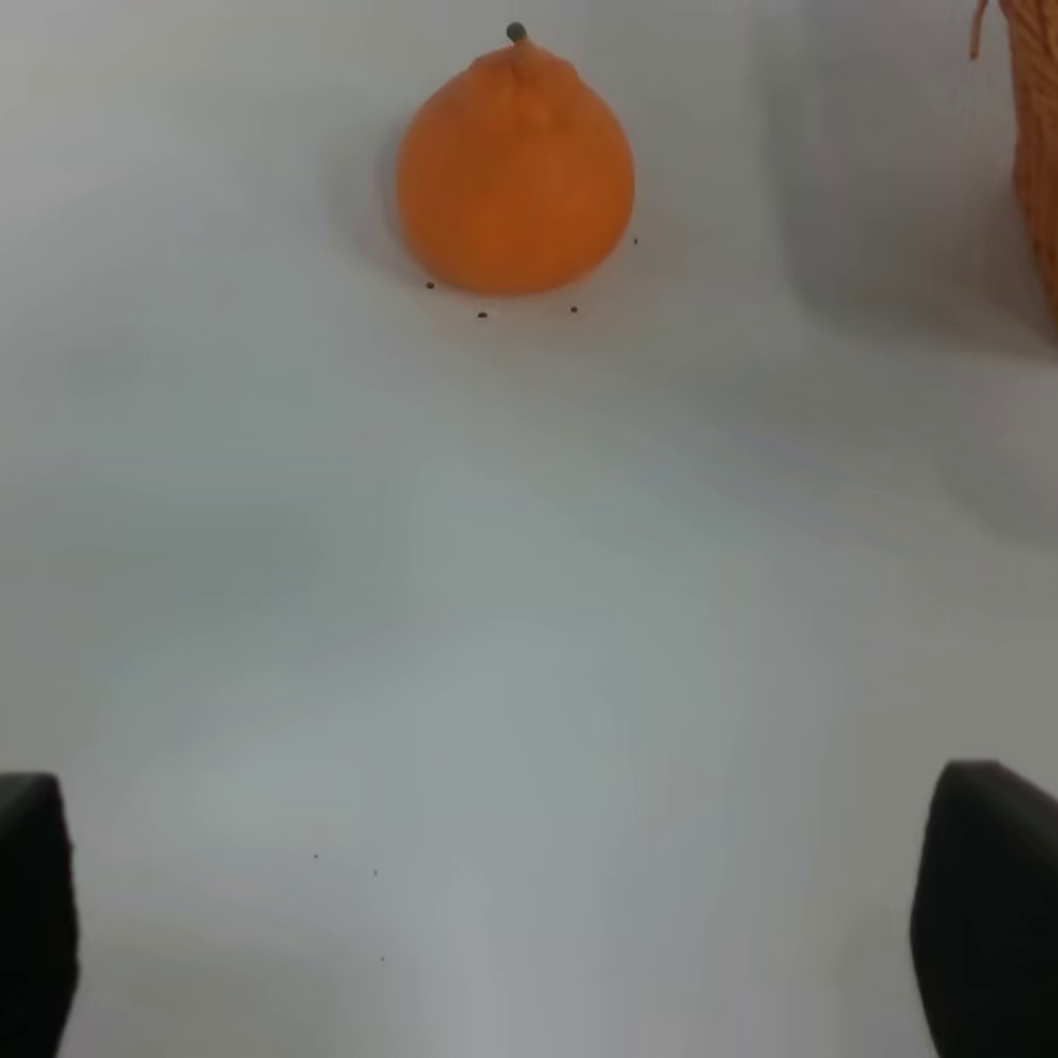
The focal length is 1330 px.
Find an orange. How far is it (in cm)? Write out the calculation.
Location: (516, 168)
Endpoints: (421, 265), (603, 101)
Size in pixels = √((603 - 421)² + (265 - 101)²) = 245 px
Real size ≈ 8.4 cm
Distance = focal length · real size / size in pixels = 1330 · 8.4 / 245 = 45.6 cm
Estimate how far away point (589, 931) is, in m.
0.366
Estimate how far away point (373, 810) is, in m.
0.383
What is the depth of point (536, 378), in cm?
47.3
